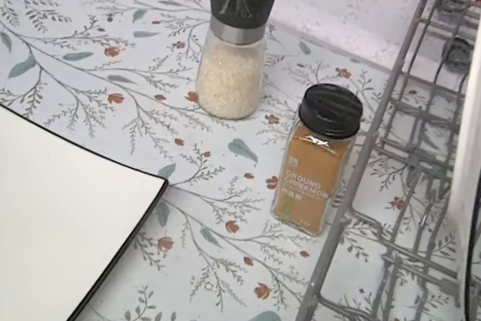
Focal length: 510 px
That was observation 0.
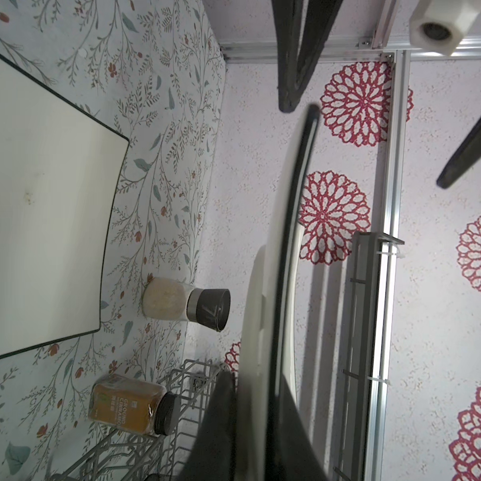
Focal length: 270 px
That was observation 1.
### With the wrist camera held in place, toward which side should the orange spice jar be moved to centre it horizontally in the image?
Right.

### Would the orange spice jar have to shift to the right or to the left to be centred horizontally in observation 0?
Left.

